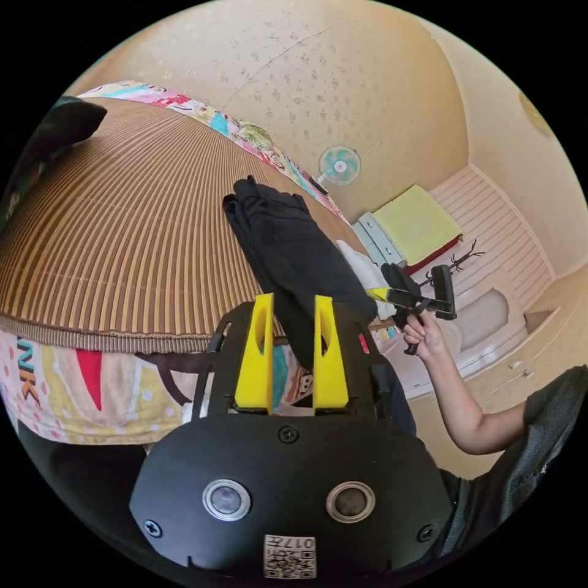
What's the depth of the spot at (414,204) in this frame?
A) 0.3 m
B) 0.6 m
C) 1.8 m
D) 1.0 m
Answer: C) 1.8 m
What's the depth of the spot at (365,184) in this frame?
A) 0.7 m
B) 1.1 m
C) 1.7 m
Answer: C) 1.7 m
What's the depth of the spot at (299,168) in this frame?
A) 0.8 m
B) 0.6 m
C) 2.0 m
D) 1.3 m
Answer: D) 1.3 m
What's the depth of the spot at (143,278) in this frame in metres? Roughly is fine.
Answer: 0.1 m
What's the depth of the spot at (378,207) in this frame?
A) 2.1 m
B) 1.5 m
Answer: A) 2.1 m
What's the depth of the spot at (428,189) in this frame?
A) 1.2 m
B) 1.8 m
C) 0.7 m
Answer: B) 1.8 m
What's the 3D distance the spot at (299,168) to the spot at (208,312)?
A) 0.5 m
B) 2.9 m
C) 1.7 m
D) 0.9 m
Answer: C) 1.7 m
